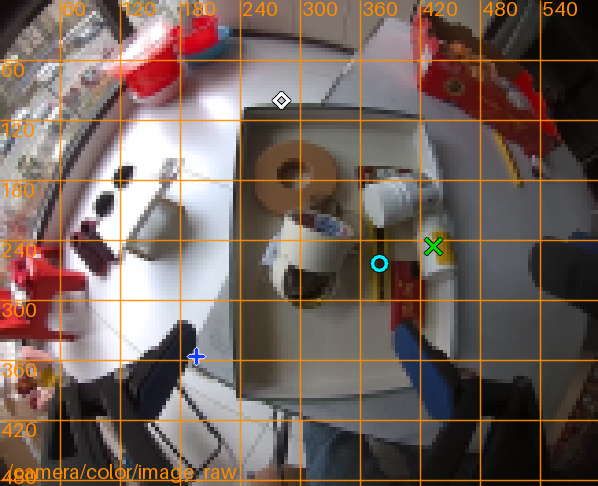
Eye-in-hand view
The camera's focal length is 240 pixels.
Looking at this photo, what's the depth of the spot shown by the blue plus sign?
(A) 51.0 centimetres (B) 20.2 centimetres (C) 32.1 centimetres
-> (B)
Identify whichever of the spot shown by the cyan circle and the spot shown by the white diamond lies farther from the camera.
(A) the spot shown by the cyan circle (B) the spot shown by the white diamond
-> (B)
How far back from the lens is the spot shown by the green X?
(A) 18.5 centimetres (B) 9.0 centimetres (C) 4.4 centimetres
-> (A)
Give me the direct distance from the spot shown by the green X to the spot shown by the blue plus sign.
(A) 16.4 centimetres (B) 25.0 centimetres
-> (B)
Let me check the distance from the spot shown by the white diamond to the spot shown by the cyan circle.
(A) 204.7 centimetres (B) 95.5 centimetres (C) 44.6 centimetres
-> (B)
